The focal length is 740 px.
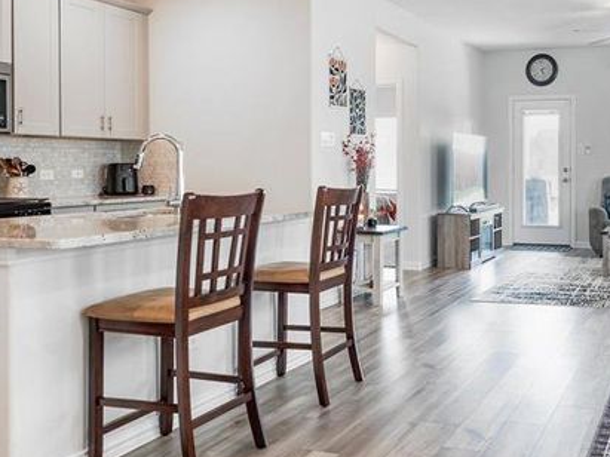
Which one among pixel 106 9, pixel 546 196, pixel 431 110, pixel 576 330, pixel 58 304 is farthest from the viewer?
pixel 546 196

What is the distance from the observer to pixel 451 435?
10.4 ft

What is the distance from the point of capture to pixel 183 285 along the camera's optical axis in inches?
107

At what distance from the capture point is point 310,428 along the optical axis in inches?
133

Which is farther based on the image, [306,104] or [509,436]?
[306,104]

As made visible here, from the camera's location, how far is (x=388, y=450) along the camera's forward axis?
305 centimetres

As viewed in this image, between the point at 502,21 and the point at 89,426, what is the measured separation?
6431 mm

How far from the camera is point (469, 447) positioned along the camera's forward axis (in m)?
3.02

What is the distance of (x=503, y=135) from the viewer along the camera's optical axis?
10133 millimetres

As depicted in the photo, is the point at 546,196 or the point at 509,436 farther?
the point at 546,196

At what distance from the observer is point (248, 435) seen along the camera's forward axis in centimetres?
332

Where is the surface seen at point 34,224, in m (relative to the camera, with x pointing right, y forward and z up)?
(-1.08, 3.30, 0.02)

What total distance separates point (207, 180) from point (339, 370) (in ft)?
8.17

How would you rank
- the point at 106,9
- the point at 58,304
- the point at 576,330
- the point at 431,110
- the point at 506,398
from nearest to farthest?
the point at 58,304, the point at 506,398, the point at 576,330, the point at 106,9, the point at 431,110

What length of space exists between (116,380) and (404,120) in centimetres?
530

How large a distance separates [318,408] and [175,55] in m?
3.72

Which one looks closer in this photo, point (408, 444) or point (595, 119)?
point (408, 444)

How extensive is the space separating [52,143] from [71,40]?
82 centimetres

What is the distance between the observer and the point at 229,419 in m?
3.54

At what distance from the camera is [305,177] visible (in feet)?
18.9

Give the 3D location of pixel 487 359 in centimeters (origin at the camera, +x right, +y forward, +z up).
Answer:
(108, 432, -78)

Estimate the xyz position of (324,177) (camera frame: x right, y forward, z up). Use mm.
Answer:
(167, 5928, 410)

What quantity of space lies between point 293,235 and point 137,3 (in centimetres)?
321
